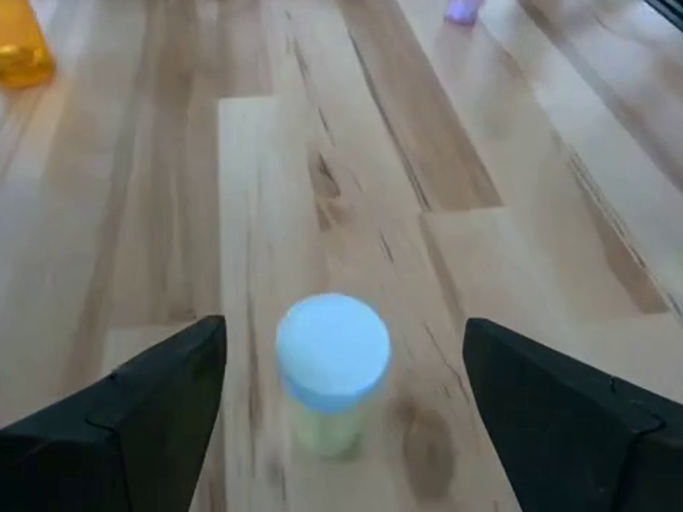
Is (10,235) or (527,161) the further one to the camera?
(527,161)

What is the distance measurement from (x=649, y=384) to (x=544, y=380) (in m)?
0.122

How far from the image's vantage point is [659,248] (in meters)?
0.209

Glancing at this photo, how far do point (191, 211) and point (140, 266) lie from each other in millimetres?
36

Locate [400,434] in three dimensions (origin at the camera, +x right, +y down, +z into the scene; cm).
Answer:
(1.9, 6.0, 15.5)

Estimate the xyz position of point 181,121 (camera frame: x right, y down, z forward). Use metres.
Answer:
(-0.088, -0.074, 0.249)

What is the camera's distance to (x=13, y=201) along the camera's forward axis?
0.208 m

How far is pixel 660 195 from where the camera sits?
229 mm

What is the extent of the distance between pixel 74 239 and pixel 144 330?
61mm

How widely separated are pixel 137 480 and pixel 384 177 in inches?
7.44

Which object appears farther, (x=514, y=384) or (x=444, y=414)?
(x=444, y=414)

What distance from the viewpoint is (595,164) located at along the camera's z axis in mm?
241

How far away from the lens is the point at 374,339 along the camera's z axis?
106 millimetres

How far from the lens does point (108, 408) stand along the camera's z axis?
2.38 inches

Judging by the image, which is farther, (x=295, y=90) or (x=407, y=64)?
(x=407, y=64)

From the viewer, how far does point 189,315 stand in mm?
177

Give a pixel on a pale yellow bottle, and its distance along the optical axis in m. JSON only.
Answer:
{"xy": [332, 373], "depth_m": 0.102}

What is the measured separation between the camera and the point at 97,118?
24.7 centimetres
